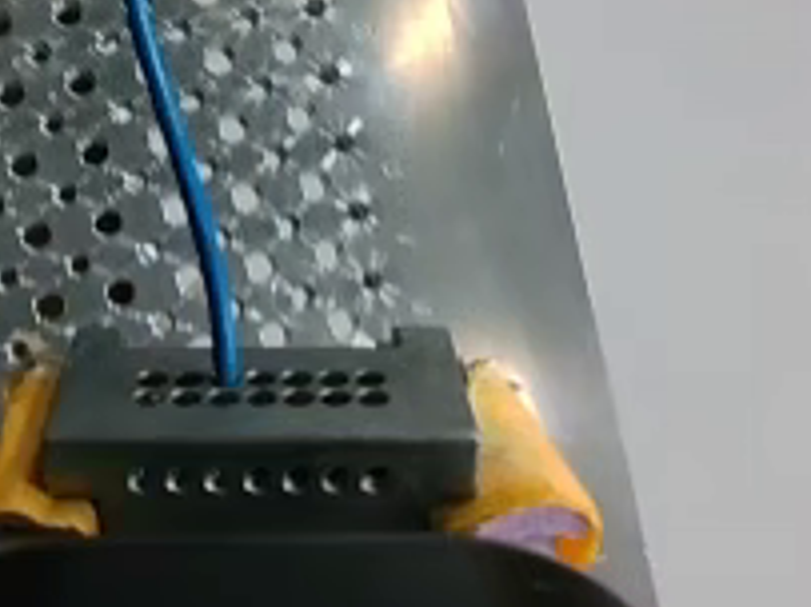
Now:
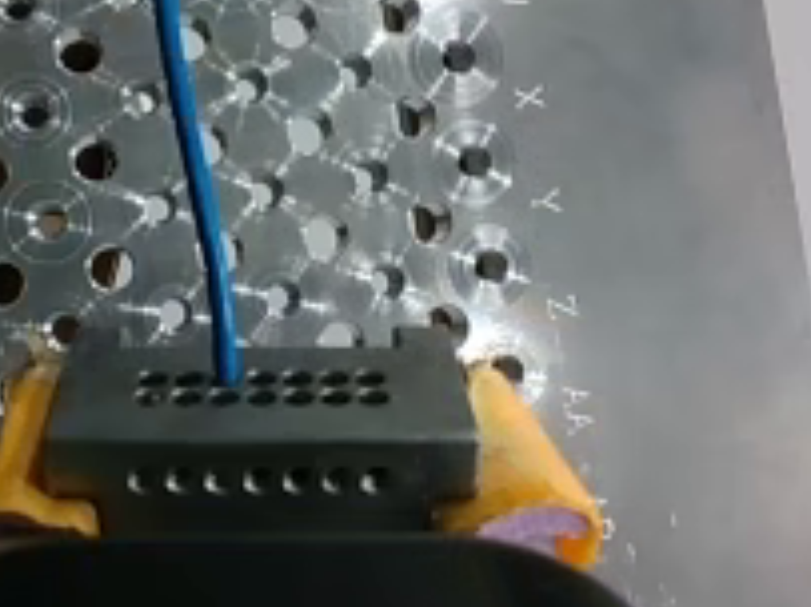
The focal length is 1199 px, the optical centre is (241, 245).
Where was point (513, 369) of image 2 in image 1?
hidden
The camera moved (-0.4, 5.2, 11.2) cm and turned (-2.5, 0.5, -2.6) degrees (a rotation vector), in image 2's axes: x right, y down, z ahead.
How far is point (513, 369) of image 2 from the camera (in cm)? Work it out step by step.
Match in image 1: hidden, so can't triangulate
Depth ≈ 22.5 cm
